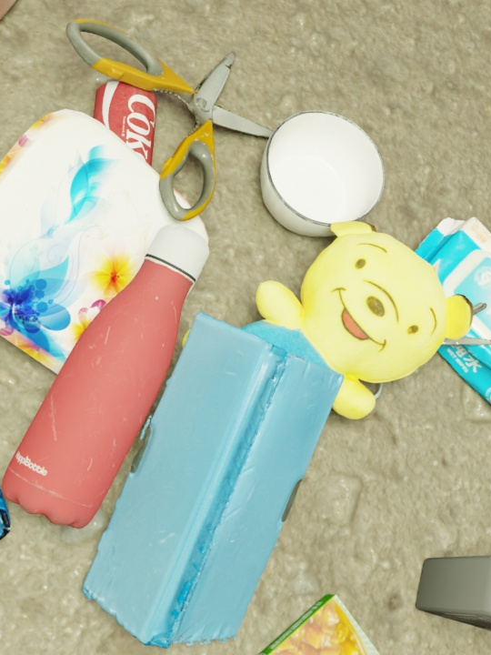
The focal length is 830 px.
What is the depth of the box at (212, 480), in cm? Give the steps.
Edges: (272, 344), (145, 645)
Actual size parallel to the image plane ~ 25.2 cm
Size in the image = sqrt((272 - 145)**2 + (645 - 344)**2) = 327 px
Depth = focal length * actual size / size in the image = 830 * 25.2 / 327 = 64.0 cm
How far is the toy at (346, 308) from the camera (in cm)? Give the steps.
Edges: (332, 225), (453, 339)
Actual size parallel to the image plane ~ 14.1 cm
Size in the image = sqrt((453 - 332)**2 + (339 - 225)**2) = 166 px
Depth = focal length * actual size / size in the image = 830 * 14.1 / 166 = 70.5 cm
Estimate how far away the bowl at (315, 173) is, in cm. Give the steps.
Edges: (322, 111), (322, 237)
Actual size parallel to the image plane ~ 11.7 cm
Size in the image = 237 - 111 = 126 px
Depth = focal length * actual size / size in the image = 830 * 11.7 / 126 = 77.1 cm
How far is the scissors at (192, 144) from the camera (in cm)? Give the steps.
Edges: (75, 20), (190, 218)
Actual size parallel to the image plane ~ 20.0 cm
Size in the image = sqrt((190 - 75)**2 + (218 - 20)**2) = 229 px
Depth = focal length * actual size / size in the image = 830 * 20.0 / 229 = 72.5 cm
